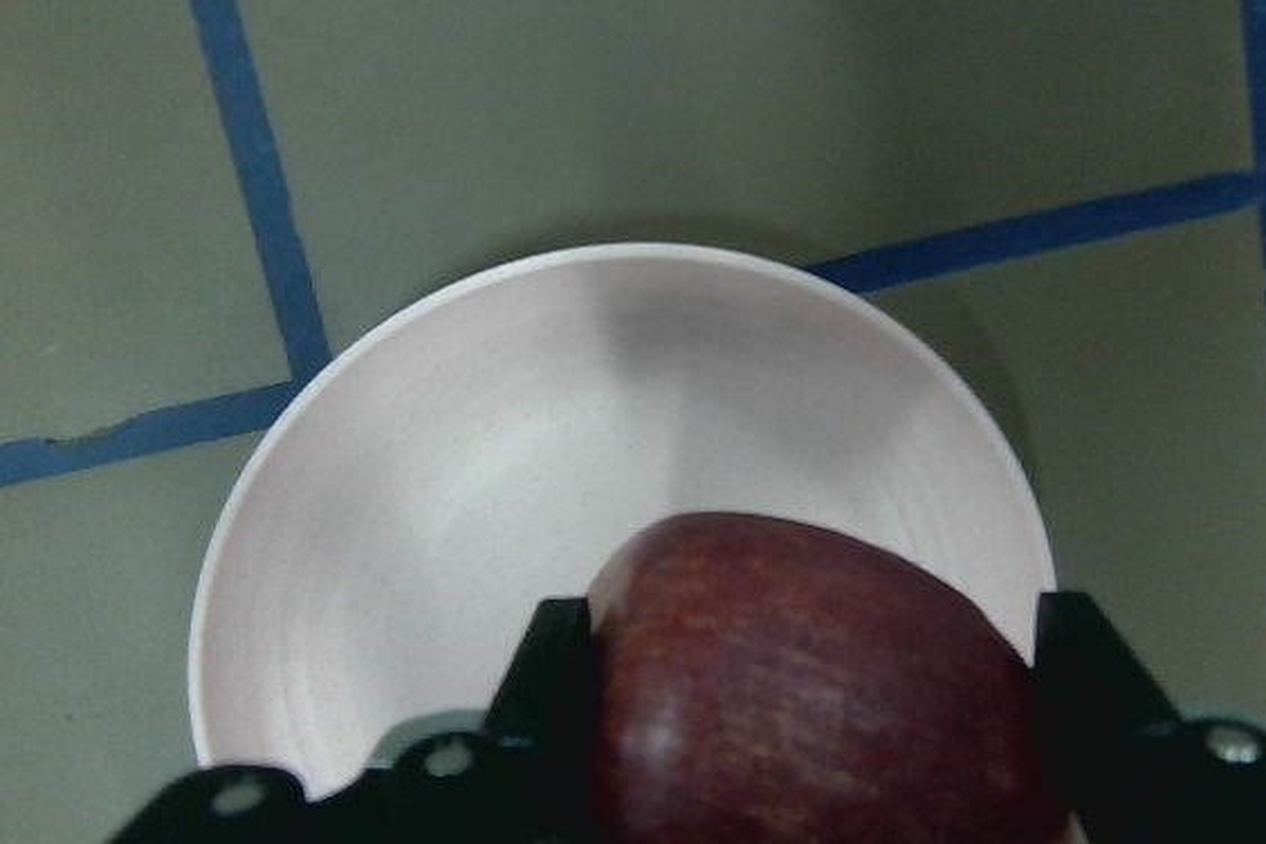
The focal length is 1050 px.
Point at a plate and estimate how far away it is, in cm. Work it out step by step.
Position in the image: (575, 396)
Opposite edges: (202, 569), (989, 415)
Size in pixels = √((989 - 202)² + (569 - 415)²) = 802 px
True size ≈ 17.3 cm
Distance from the camera = focal length × true size / size in pixels = 1050 × 17.3 / 802 = 22.6 cm
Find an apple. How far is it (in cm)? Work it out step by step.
Position in the image: (820, 759)
Opposite edges: (600, 722), (1035, 722)
Size in pixels = 1035 - 600 = 435 px
True size ≈ 4.8 cm
Distance from the camera = focal length × true size / size in pixels = 1050 × 4.8 / 435 = 11.6 cm
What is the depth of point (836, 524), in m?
0.26
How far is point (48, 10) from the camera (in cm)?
22.5
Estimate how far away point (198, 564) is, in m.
0.25
